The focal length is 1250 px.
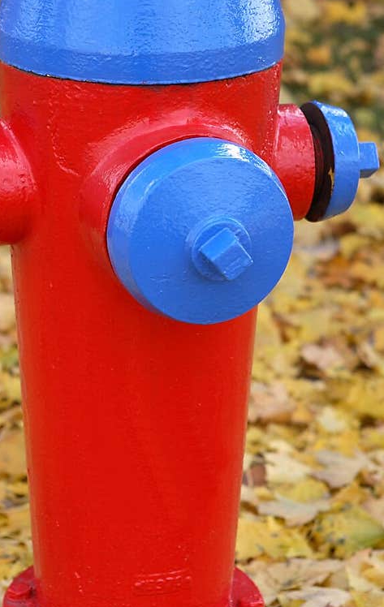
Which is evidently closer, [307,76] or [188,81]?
[188,81]

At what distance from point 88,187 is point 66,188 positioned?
1.8 inches

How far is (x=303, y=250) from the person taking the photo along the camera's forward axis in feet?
14.9

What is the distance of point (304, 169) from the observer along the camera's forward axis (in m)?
1.95

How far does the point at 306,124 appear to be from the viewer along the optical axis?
6.42 ft

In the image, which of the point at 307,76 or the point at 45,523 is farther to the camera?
the point at 307,76

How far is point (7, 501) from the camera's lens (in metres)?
3.08

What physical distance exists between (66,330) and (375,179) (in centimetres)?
331

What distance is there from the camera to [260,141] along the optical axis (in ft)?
6.07

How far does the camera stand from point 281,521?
3.03m

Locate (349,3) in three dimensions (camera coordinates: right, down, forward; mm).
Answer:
(810, -1544, 6481)

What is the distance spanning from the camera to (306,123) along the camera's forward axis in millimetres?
1958

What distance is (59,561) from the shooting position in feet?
6.53

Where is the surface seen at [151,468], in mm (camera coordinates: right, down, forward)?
(-61, 249, 1871)

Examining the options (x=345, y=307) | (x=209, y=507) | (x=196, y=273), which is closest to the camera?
(x=196, y=273)

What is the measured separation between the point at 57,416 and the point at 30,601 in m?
0.42

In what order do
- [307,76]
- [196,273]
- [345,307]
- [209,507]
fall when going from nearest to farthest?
[196,273] < [209,507] < [345,307] < [307,76]

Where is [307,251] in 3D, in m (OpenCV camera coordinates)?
(0.42, -0.19, 4.55)

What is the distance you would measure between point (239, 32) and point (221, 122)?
0.41ft

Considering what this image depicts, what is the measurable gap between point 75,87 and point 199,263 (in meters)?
0.31

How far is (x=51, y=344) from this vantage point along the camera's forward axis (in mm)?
1863

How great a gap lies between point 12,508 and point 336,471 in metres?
0.82

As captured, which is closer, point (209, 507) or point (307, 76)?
point (209, 507)
